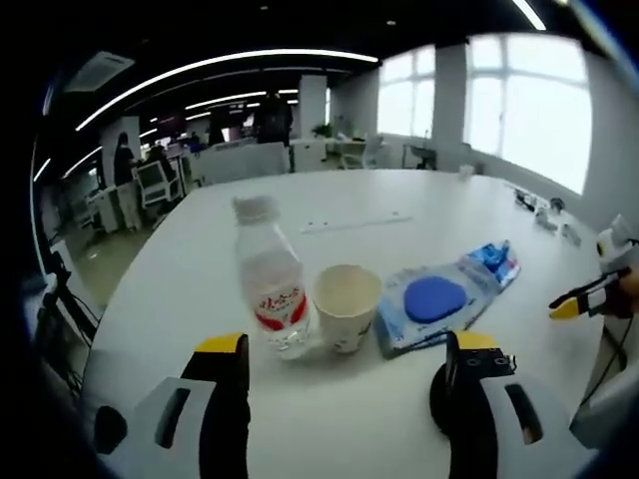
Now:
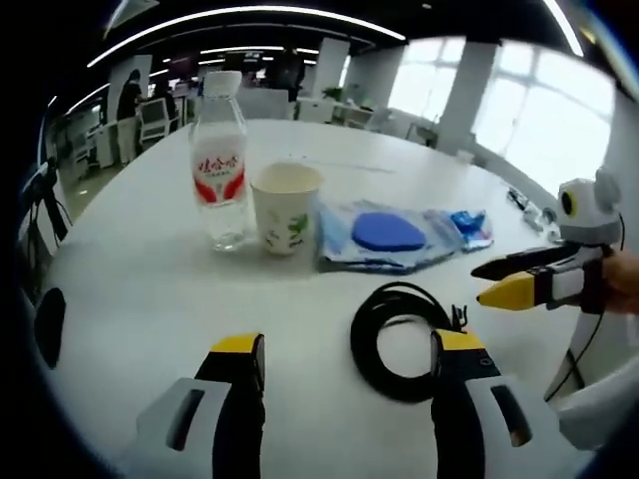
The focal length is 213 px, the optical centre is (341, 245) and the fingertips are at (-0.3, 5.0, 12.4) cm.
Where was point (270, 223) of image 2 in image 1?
[340, 336]
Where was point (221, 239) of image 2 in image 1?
[283, 342]
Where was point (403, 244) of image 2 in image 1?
[450, 308]
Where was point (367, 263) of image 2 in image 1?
[427, 339]
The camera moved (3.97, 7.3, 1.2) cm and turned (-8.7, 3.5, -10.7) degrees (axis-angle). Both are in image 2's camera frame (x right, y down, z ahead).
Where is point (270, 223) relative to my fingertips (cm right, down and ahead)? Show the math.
In image 1: (340, 336)
Lens distortion: too large to triangulate
Depth by eye ≈ 18.4 cm
Right of the camera ≈ -6.4 cm
Down from the camera ≈ -2.1 cm
Offset = (right, down, depth) - fingertips = (-6.4, -2.1, 18.4) - (-0.3, 5.0, 12.4) = (-6.1, -7.1, 6.0) cm
Between the fingers? no
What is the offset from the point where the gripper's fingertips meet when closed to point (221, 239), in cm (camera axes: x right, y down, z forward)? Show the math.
In image 1: (283, 342)
Lens distortion: too large to triangulate
Depth by eye ≈ 19.1 cm
Right of the camera ≈ -12.2 cm
Down from the camera ≈ -0.7 cm
Offset = (right, down, depth) - fingertips = (-12.2, -0.7, 19.1) - (-0.3, 5.0, 12.4) = (-11.9, -5.7, 6.7) cm
Between the fingers? no
